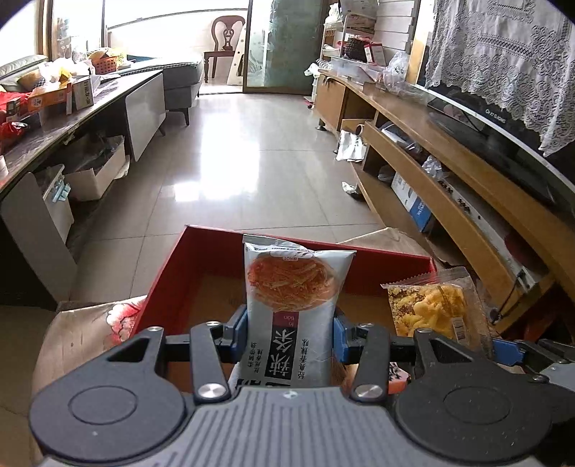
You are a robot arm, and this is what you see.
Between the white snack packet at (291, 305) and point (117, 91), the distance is ninety-seven centimetres.
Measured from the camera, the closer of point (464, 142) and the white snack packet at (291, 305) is the white snack packet at (291, 305).
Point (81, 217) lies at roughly fifty-seven centimetres from the camera.
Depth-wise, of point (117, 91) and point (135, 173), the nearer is point (117, 91).
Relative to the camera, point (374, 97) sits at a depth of seventy-three centimetres.
